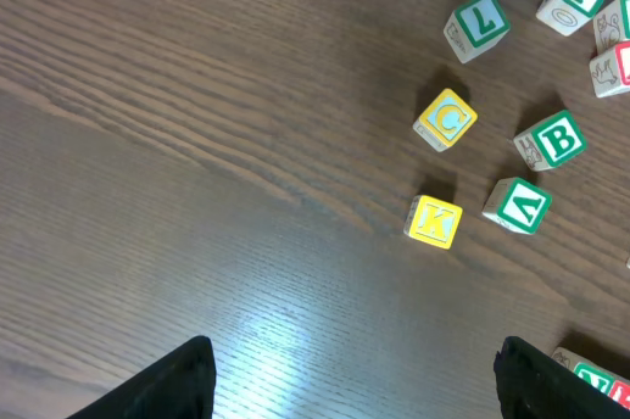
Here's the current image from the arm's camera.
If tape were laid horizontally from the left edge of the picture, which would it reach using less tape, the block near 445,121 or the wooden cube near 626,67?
the block
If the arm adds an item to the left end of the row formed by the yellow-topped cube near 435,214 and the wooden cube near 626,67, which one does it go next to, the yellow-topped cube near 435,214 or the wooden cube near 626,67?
the yellow-topped cube
